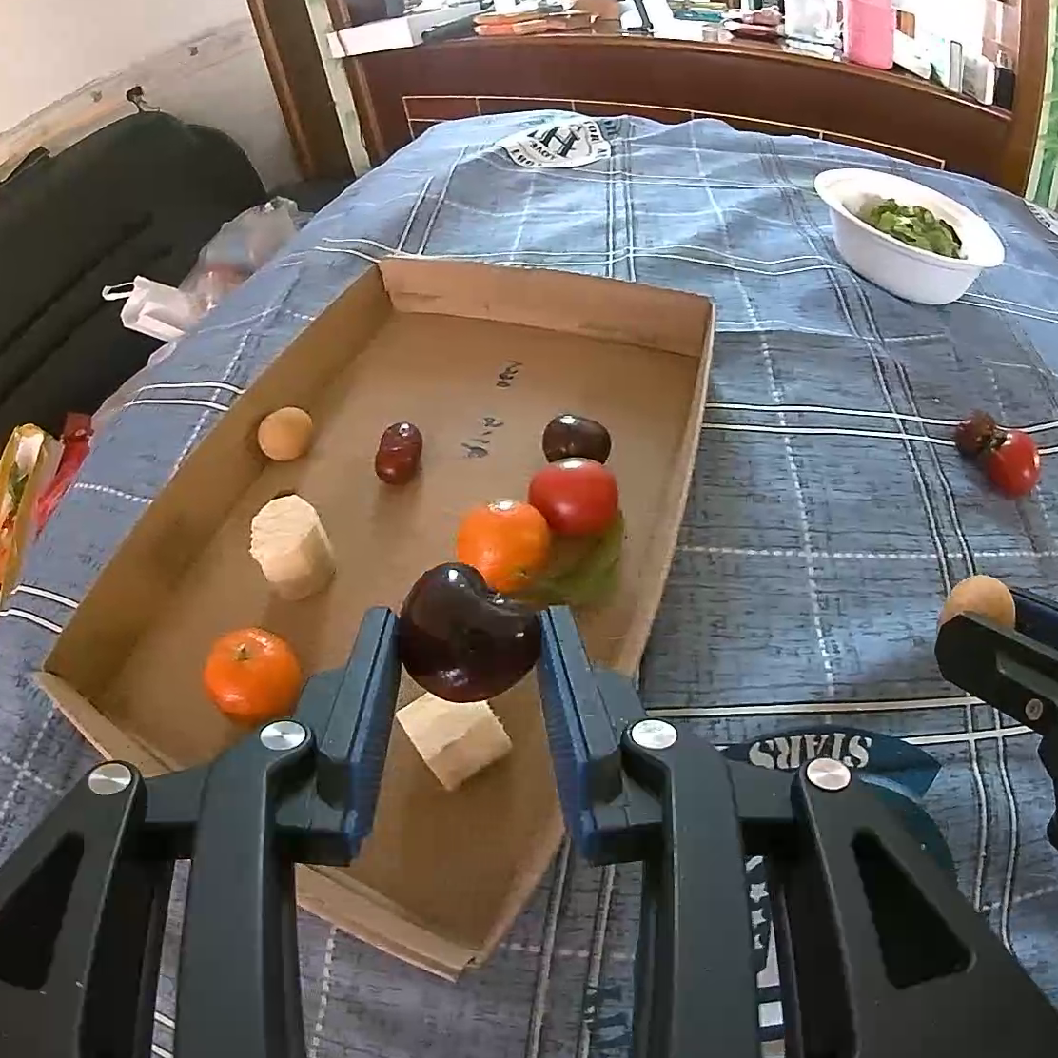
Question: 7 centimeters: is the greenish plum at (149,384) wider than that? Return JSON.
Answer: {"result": null}

Question: Tell me if the dark plum at (466,633) would slide into a 1 centimeter opening without touching the sides. Return JSON.
Answer: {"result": false}

